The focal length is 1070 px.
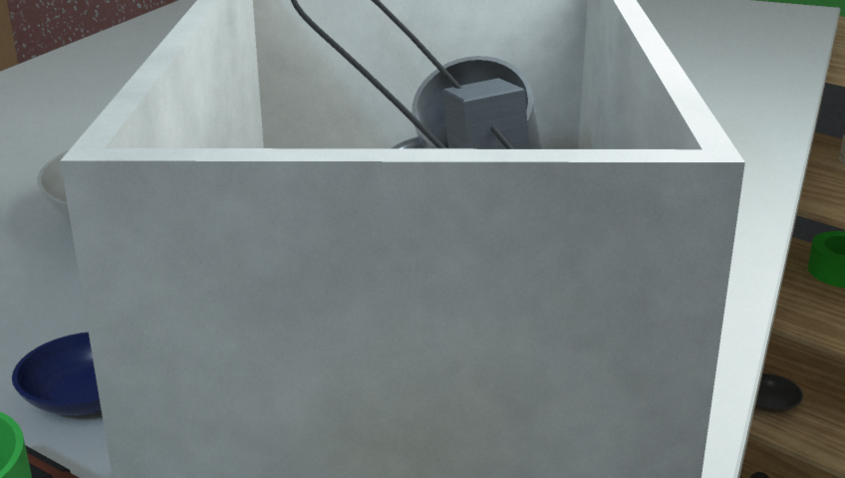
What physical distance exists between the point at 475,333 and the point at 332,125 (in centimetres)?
38.1

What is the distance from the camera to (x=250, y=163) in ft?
1.340

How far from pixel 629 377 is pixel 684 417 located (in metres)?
0.032

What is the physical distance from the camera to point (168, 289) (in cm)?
43.3

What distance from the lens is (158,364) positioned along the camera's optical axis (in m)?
0.449

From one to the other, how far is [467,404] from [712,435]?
22.1 centimetres

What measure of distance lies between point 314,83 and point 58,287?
0.237 m

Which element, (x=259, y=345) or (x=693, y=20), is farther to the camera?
(x=693, y=20)

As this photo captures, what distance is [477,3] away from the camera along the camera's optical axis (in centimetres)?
74.8

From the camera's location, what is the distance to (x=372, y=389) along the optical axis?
0.453 meters

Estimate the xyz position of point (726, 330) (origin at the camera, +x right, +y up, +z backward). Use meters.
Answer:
(0.204, -0.061, -0.719)

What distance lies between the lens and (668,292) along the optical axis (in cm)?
43.0

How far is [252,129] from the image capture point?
2.465 feet

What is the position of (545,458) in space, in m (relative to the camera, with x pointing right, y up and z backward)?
(0.054, -0.096, -0.467)

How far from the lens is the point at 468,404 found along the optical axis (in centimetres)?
45.5

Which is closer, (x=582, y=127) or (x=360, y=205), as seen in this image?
(x=360, y=205)

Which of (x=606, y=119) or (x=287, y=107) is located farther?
(x=287, y=107)
